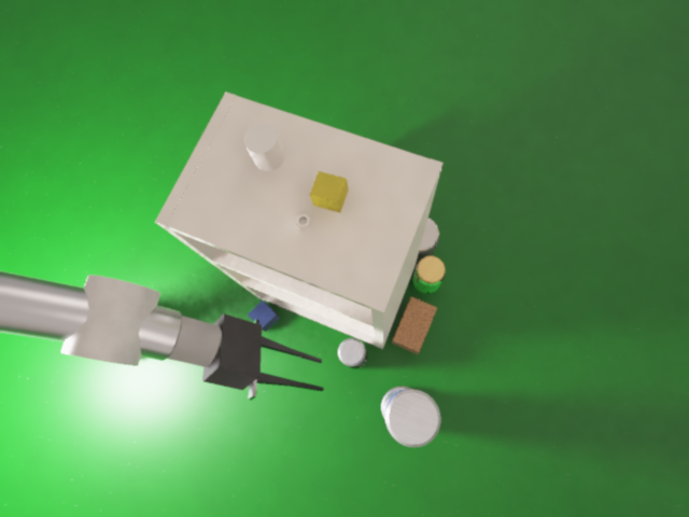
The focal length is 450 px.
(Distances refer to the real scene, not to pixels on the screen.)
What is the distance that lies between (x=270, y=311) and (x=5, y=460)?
26.21 inches

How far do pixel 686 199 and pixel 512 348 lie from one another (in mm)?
534

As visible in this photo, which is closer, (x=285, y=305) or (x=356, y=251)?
(x=356, y=251)

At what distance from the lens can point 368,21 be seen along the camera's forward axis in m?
1.240

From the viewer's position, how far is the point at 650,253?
3.301 feet

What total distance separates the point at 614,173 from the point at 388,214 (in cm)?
79.0

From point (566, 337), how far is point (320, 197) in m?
0.714

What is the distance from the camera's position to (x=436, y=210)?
1.073 meters

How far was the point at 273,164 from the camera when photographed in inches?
22.26

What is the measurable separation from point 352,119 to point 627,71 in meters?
0.698

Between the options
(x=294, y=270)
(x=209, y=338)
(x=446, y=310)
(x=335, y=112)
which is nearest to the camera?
(x=294, y=270)

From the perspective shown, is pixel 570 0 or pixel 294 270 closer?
pixel 294 270

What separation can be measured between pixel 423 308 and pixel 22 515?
0.956 meters

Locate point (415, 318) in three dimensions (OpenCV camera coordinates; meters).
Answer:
(0.149, 0.126, 0.953)

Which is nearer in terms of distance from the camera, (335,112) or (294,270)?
(294,270)

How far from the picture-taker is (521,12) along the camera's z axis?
1208 millimetres

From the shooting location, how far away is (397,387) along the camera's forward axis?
939mm

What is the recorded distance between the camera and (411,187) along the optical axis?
0.557 metres

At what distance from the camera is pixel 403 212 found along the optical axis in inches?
21.60

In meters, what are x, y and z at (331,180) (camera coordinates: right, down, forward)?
(-0.016, -0.092, 0.531)

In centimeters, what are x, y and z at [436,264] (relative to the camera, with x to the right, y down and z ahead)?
(18.9, 1.2, 93.0)

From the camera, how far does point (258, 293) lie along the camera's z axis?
0.993 metres

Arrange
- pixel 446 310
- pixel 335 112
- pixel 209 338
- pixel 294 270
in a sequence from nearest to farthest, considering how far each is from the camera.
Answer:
pixel 294 270 < pixel 209 338 < pixel 446 310 < pixel 335 112
